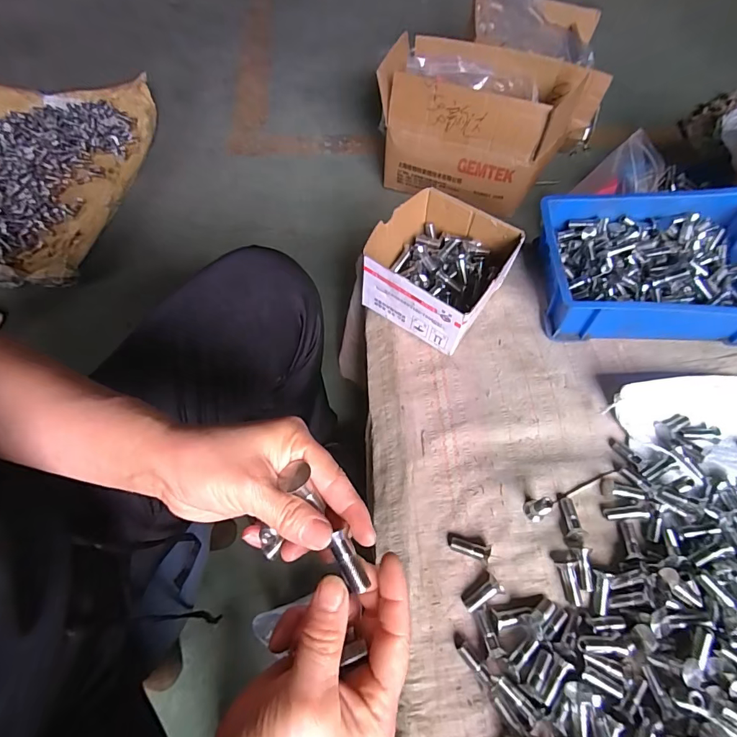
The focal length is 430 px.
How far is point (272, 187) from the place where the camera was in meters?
1.14

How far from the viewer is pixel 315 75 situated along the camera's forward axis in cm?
140.1

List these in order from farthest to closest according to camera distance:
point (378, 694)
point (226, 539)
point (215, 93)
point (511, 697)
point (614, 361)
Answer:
point (215, 93) > point (226, 539) > point (614, 361) > point (511, 697) > point (378, 694)

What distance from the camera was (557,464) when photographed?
431mm

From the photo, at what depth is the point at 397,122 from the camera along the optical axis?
3.133 feet

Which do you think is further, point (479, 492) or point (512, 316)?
point (512, 316)

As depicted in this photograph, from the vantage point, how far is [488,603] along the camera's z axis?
363mm

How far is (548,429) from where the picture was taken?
45.0 centimetres

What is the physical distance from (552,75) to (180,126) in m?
1.03

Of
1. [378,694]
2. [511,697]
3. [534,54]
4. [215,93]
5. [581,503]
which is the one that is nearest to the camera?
[378,694]

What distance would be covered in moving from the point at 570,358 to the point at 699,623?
26.5 centimetres

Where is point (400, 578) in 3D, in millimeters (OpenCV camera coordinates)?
(18, 116, 239)

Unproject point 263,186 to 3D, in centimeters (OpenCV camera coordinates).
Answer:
(-27.9, -49.0, 113.9)

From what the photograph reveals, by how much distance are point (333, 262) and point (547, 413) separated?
2.256 ft

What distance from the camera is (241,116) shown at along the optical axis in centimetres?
129.9

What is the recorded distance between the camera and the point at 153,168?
111.6 cm

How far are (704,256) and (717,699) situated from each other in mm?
454

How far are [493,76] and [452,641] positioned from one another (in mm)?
1138

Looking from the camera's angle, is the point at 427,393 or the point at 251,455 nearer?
the point at 251,455

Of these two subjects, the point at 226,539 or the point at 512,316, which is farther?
the point at 226,539

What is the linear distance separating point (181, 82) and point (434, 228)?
1337 mm

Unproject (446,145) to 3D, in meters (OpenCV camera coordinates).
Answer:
(0.181, -0.517, 0.966)

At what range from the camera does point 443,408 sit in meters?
0.46
